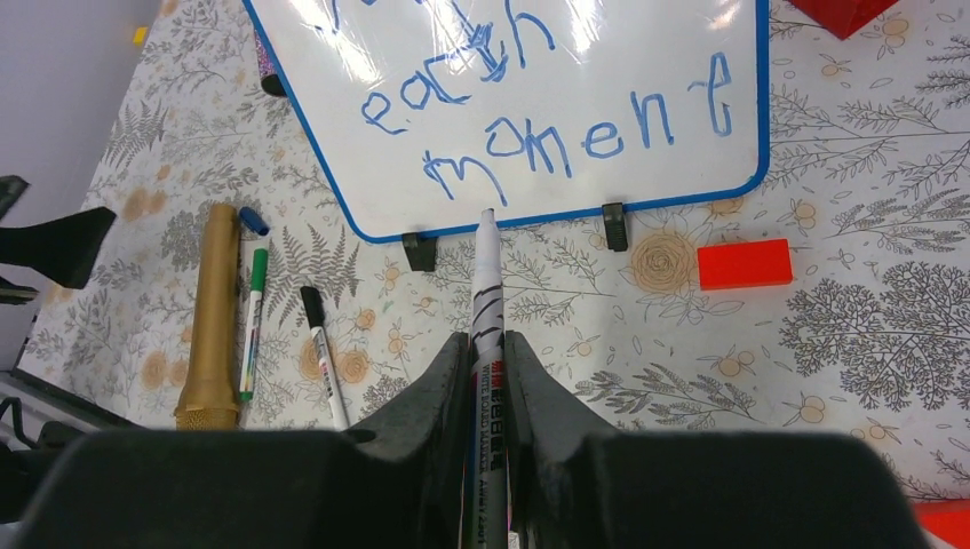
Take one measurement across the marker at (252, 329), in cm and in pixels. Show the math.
True size ≈ 14.2 cm
Endpoints: (245, 401), (261, 248)
Size in the image = sqrt((261 - 245)^2 + (401 - 248)^2) = 154 px
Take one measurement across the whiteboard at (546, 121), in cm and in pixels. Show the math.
True size ≈ 30.2 cm
Endpoints: (301, 121), (766, 121)
Size in the image = 766 - 301 = 465 px
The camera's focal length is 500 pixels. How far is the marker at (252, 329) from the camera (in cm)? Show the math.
Distance = focal length * true size / size in the image = 500 * 14.2 / 154 = 46.1 cm
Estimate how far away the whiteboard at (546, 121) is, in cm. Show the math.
Distance = focal length * true size / size in the image = 500 * 30.2 / 465 = 32.5 cm
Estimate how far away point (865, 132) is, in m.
0.30
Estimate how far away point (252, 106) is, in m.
0.55
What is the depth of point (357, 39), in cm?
31.0
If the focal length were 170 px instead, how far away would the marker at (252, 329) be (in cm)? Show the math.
Distance = focal length * true size / size in the image = 170 * 14.2 / 154 = 15.7 cm
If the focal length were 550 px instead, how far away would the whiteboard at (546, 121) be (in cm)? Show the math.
Distance = focal length * true size / size in the image = 550 * 30.2 / 465 = 35.7 cm
